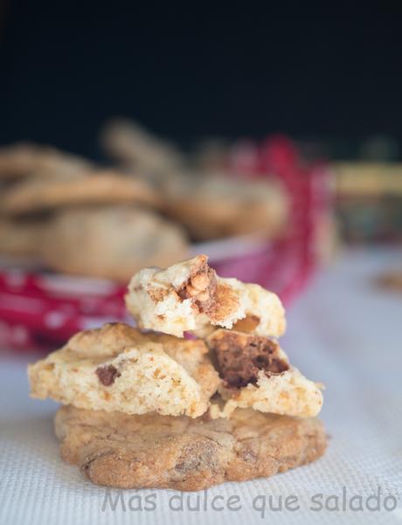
Question: The chocolate chunk in cookie located at x=246, y=357 — how long is it? A rough figure will do.
Answer: 1 inch

Question: The broken cookie half located at x=183, y=448 — how long is it? A rough figure will do.
Answer: 3 inches

Question: The top cookie piece located at x=128, y=372 — how long is it? A rough figure will do.
Answer: 2 inches

Question: open gripper how much for the cookie stack? A rough figure will do.
Answer: 3 inches

Question: So how far away from us is the blurred cookie in background located at x=110, y=241 in this picture? A rough figure will do.
Answer: 18 inches

